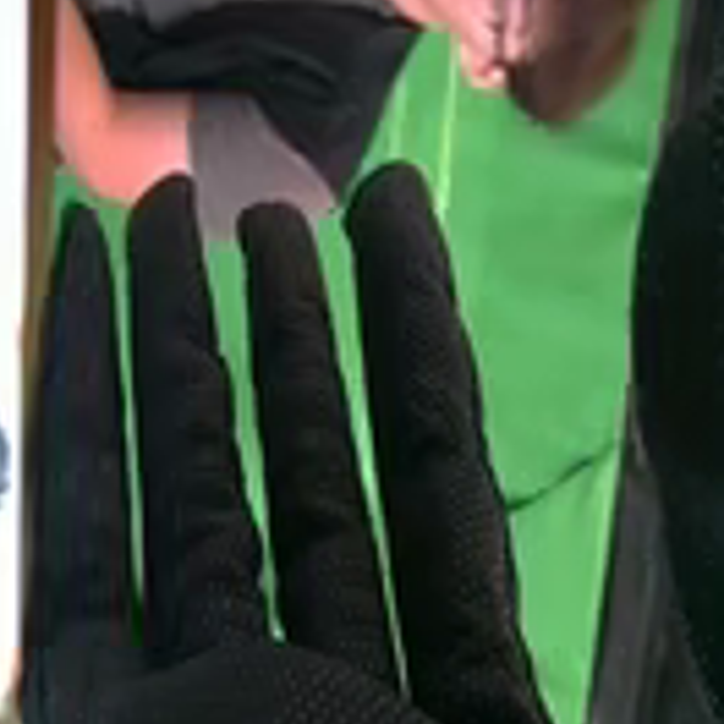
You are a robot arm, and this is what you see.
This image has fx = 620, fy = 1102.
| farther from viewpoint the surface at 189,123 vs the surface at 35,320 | surface at 189,123 |
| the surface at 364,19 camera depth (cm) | 80 |
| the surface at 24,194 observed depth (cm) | 38 |
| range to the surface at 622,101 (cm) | 144 |
